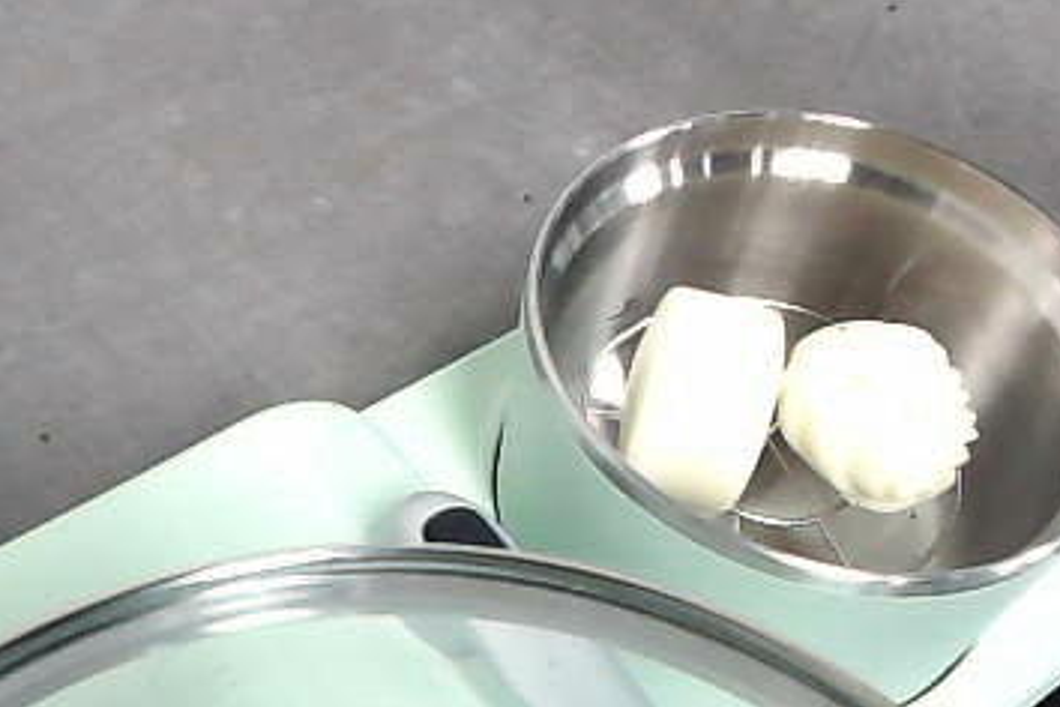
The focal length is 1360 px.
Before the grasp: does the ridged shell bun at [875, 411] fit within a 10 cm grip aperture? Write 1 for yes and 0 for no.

1

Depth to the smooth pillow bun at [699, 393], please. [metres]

0.365

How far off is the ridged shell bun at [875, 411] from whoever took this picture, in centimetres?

36.4

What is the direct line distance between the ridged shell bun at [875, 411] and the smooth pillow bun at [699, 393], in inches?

1.8

